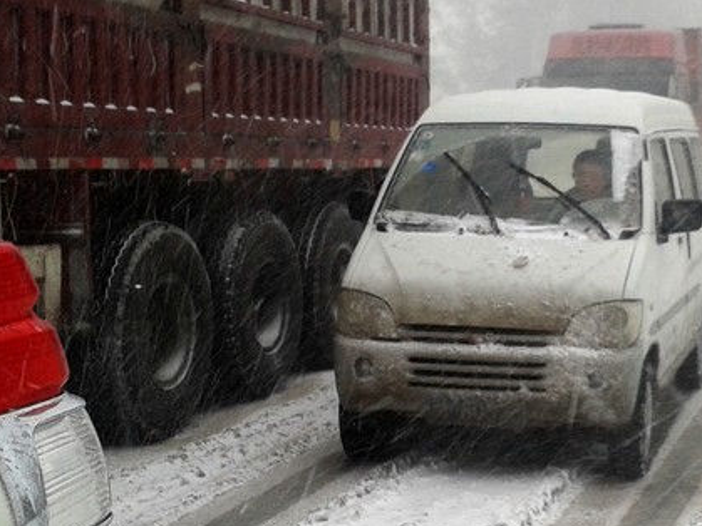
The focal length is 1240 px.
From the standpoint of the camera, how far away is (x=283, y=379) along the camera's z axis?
9.60 metres

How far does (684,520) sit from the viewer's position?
19.1 feet

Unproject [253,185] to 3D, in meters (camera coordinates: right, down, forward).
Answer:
(-0.68, -0.55, 8.91)

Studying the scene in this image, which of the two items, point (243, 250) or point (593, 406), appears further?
point (243, 250)

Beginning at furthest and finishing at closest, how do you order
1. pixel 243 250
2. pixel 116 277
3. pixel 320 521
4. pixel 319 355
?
pixel 319 355, pixel 243 250, pixel 116 277, pixel 320 521

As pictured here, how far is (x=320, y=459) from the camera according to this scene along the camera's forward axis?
7.06m

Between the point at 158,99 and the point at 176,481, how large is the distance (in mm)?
2283

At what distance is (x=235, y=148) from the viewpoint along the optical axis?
8.30 meters

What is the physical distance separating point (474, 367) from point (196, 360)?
89.8 inches

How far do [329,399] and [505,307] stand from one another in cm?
270

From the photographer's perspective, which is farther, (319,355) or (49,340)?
(319,355)

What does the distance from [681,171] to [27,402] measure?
7006 mm

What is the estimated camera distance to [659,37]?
21176mm

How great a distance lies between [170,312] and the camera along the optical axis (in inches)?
307

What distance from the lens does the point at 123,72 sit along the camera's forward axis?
718 cm

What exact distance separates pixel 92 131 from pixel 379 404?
214cm

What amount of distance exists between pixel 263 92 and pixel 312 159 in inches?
35.8

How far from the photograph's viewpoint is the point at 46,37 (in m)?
6.54

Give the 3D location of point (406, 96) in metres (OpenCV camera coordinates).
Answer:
(0.52, -1.55, 11.58)

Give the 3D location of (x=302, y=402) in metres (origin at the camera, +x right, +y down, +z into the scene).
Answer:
(-0.33, 0.97, 8.67)

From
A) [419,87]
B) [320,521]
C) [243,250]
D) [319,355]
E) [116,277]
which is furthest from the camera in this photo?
[419,87]

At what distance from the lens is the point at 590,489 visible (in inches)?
252
